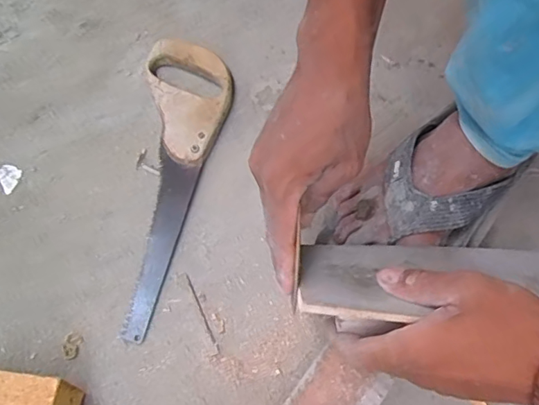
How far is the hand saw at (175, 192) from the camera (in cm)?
51.1
